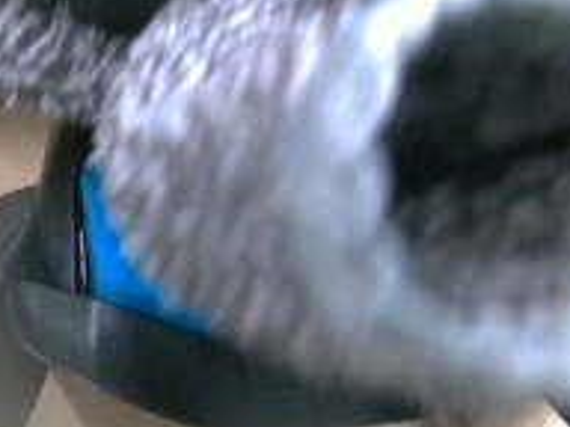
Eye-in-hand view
What distance is point (158, 339) from the camera at? Measure in inches.
Answer: Point (158, 339) sits 2.8 inches from the camera.
Camera-to-point (152, 392) range? Measure in inches.
Answer: The camera sees point (152, 392) at a depth of 2.8 inches.
Tell me how far into the scene point (298, 410) sits, measured from the camera. Measure in inches.
Answer: Relative to the camera, point (298, 410) sits at a depth of 2.8 inches.
Find the depth of point (37, 99). Measure in inches.
Answer: The distance between the lens and point (37, 99) is 2.8 inches.
What's the z-distance of point (108, 54) from the camera? Measure in inches.
Answer: The picture puts point (108, 54) at a depth of 2.6 inches.
Is point (99, 324) less than 2 inches out from the lens? (Y/N)
Answer: N
What's the distance to point (46, 226) from the camera position? Measure in inches.
Answer: Point (46, 226) appears at a camera distance of 3.2 inches.
